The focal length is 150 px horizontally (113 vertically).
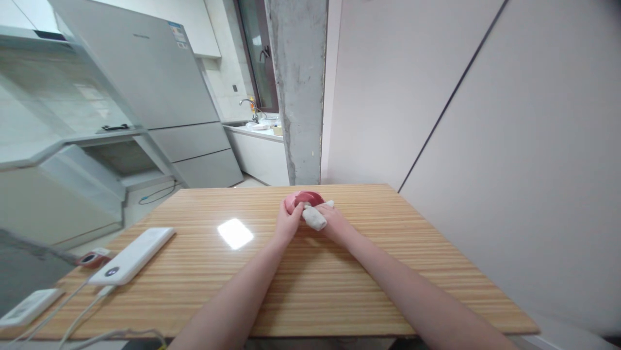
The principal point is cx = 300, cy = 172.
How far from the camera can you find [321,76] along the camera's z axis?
515mm

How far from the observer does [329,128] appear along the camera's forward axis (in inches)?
26.31

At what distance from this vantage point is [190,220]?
505mm

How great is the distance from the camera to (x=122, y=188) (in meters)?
1.822

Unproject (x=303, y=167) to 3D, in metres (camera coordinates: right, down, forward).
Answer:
(0.019, -0.041, 0.880)

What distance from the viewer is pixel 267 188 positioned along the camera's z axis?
1.963 ft

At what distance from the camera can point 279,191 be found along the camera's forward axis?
0.596 m

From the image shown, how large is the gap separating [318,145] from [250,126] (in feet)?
2.658

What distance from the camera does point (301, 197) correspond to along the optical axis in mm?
433

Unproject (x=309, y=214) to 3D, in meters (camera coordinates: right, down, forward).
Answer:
(0.019, 0.127, 0.344)

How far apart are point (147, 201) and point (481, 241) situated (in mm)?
2794

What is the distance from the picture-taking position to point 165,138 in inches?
46.44

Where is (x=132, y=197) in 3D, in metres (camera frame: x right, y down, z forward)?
(-2.047, 0.387, 1.819)

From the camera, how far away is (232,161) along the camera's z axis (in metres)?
1.645

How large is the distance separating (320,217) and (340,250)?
13.0 centimetres
